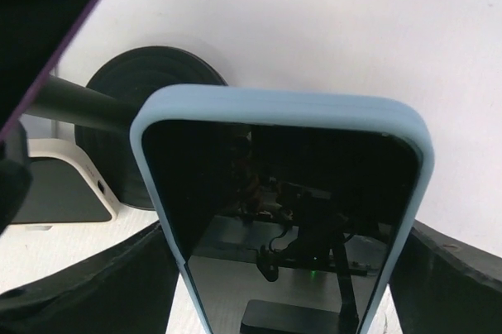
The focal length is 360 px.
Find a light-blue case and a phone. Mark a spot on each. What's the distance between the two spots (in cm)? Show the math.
Light-blue case: pixel (181, 102), depth ≈ 8.4 cm
Phone: pixel (286, 174), depth ≈ 9.5 cm
Difference across the image ≈ 3.0 cm
Depth difference = 9.5 − 8.4 = 1.1 cm
Straight-line distance = √(difference across the image² + depth difference²) = √(3.0² + 1.1²) = 3.2 cm
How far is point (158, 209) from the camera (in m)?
0.108
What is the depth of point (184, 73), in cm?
23.9
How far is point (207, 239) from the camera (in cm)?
11.7
